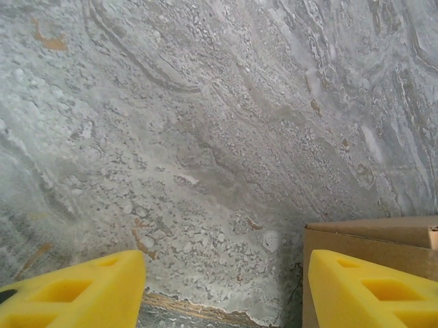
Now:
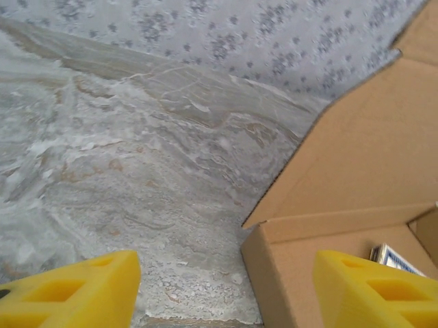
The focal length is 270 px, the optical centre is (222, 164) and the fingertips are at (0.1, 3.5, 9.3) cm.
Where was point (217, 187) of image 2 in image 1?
[296, 61]
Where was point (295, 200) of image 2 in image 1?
out of view
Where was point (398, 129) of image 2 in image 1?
out of view
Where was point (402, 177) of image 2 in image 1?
out of view
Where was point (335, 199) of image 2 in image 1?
out of view
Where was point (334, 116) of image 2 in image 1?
out of view
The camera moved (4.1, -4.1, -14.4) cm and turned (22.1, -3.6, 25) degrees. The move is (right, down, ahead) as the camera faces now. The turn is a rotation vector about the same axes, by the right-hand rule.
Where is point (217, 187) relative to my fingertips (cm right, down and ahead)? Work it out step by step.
In image 1: (296, 61)
Lens distortion: small
Corrected for the turn = (296, 61) rotated by (-22.1, 3.6, -25) degrees = (281, 143)
Parallax in x = 281 − 217 = 64 px
Pixels from centre = 281 − 222 = 59 px
Depth = (focal length × move right − pixels from centre × move ahead) ÷ parallax = (270 × 4.1 − 59 × (-14.4)) ÷ 64 = (1107 − (-849.6)) ÷ 64 = 1956.6 ÷ 64 = 30.6 cm
Right of the camera = (x − centre x) × depth ÷ focal length = (217 − 222) × 30.6 ÷ 270 = -0.6 cm
Down from the camera = (y − centre y) × depth ÷ focal length = (187 − 164) × 30.6 ÷ 270 = 2.6 cm
From the fingertips = (right, down, depth) − fingertips = (-0.6, 2.6, 30.6) − (0.1, 3.5, 9.3) = (-0.7, -0.9, 21.3) cm
If I closed now, would that point be between the fingertips? no
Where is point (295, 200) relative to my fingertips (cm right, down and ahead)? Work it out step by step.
In image 1: out of view, so can't triangulate
Depth by eye ≈ 21.8 cm
Right of the camera = (x − centre x) × depth ÷ focal length = (295 − 222) × 21.8 ÷ 270 = 5.9 cm
Down from the camera = (y − centre y) × depth ÷ focal length = (200 − 164) × 21.8 ÷ 270 = 2.9 cm
From the fingertips = (right, down, depth) − fingertips = (5.9, 2.9, 21.8) − (0.1, 3.5, 9.3) = (5.8, -0.6, 12.5) cm
If I closed now, would that point be between the fingertips? no
